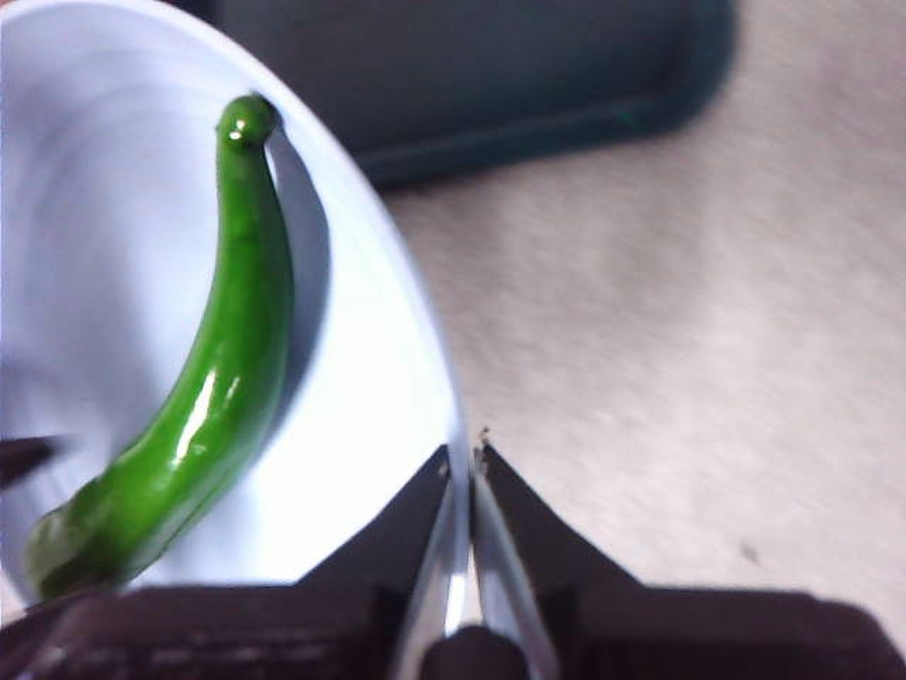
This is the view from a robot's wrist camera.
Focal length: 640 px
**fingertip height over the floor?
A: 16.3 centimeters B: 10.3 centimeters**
B: 10.3 centimeters

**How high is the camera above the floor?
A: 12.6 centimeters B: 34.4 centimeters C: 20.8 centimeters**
C: 20.8 centimeters

